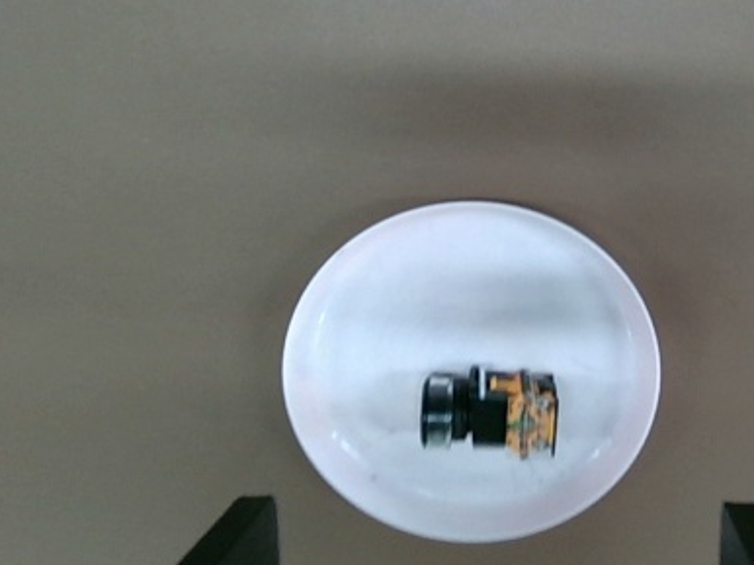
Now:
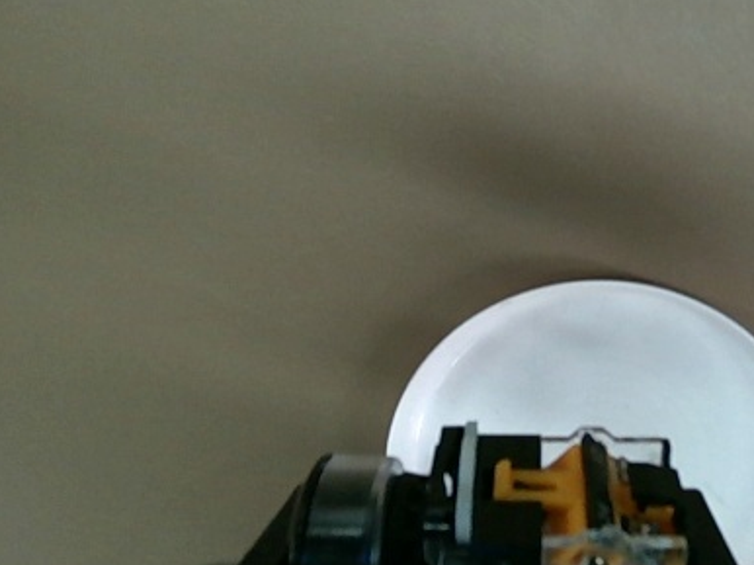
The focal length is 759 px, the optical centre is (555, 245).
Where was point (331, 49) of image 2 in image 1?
[133, 78]
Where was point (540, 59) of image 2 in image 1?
[310, 36]
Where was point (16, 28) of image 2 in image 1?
out of view
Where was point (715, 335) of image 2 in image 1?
[534, 228]
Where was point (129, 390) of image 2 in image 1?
[65, 417]
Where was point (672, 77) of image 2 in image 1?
[425, 20]
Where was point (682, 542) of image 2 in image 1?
on the gripper
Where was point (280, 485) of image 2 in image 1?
[219, 461]
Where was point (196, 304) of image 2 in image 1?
[95, 327]
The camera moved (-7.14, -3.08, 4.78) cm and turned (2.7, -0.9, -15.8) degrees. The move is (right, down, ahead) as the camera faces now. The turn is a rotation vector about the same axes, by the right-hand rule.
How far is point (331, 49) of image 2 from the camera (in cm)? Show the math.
Match in image 1: (133, 78)
Lens distortion: small
With the camera's turn undone = (133, 78) rotated by (-2.7, 0.9, 15.8) degrees = (209, 12)
Parallax in x = 209 - 331 = -122 px
Pixels from centre = 209 - 555 = -346 px
Depth = (focal length · move right - pixels from centre · move ahead) / parallax = (759 · (-7.14) - (-346) · 4.78) / (-122) = (-5419.26 - (-1653.88)) / (-122) = -3765.38 / (-122) = 30.9 cm
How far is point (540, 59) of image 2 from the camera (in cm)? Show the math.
Match in image 1: (310, 36)
Lens distortion: small
With the camera's turn undone = (310, 36) rotated by (-2.7, 0.9, 15.8) degrees = (386, 19)
Parallax in x = 386 - 540 = -154 px
Pixels from centre = 386 - 555 = -169 px
Depth = (focal length · move right - pixels from centre · move ahead) / parallax = (759 · (-7.14) - (-169) · 4.78) / (-154) = (-5419.26 - (-807.82)) / (-154) = -4611.44 / (-154) = 29.9 cm
